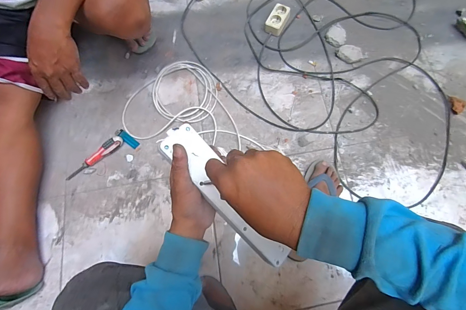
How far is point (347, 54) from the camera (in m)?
0.886
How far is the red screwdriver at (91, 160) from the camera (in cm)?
74.9
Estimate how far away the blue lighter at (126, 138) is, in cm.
78.6
